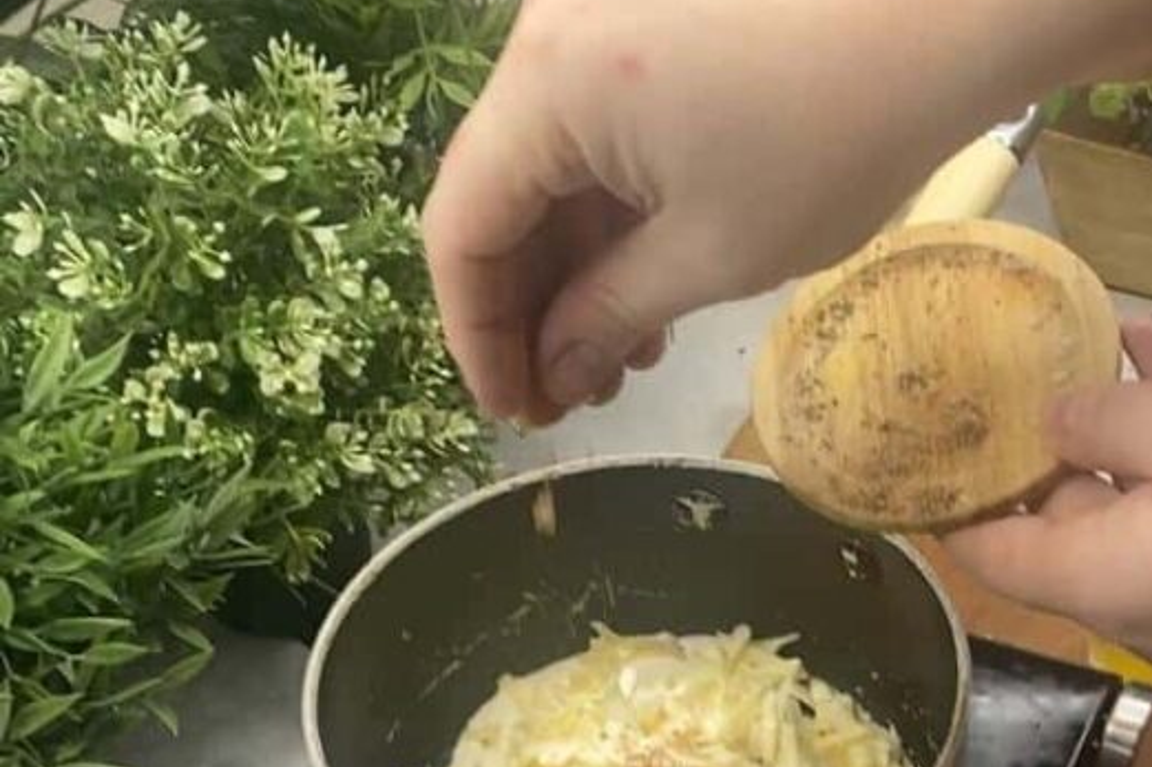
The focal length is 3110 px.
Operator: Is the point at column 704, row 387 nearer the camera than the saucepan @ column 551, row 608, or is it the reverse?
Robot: The saucepan @ column 551, row 608.
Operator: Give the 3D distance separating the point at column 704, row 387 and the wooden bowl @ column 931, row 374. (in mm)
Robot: About 385 millimetres.
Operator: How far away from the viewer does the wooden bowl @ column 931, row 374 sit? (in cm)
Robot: About 70.5 centimetres.
